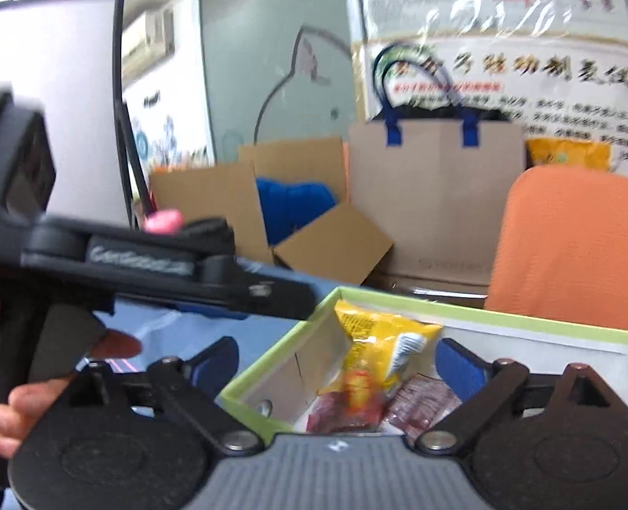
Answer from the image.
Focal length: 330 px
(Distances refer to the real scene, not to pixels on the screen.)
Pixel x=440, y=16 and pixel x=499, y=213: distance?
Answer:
59.7 cm
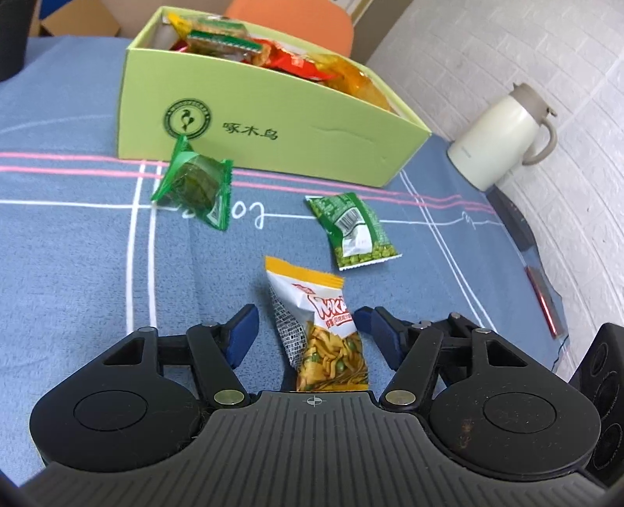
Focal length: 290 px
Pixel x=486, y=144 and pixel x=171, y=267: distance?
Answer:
60.2 cm
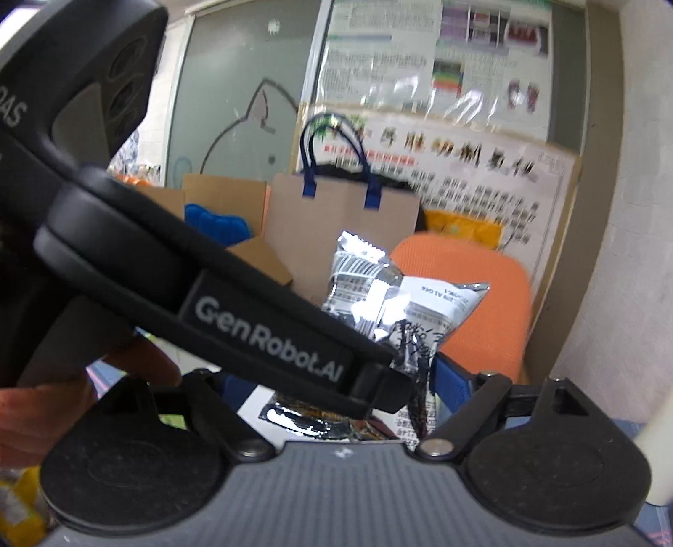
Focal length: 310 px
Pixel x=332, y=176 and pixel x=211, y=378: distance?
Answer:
82.1 cm
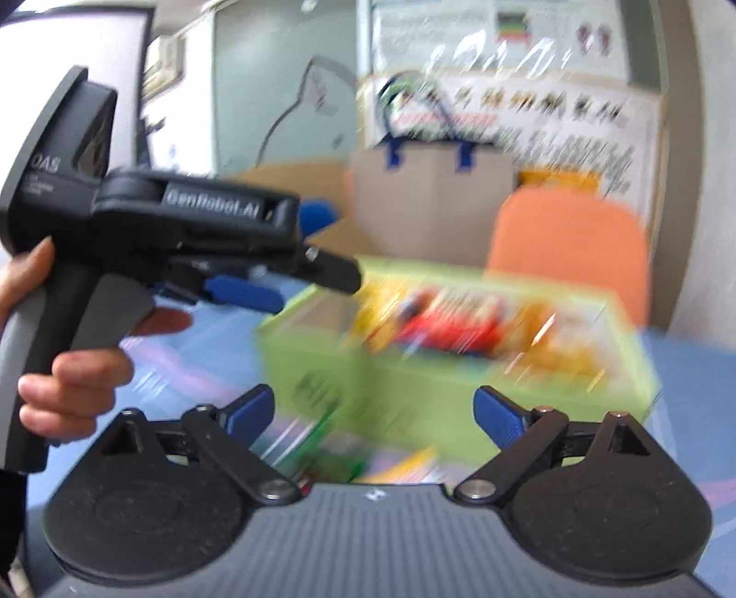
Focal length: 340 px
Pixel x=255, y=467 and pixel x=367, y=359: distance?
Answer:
15.6 cm
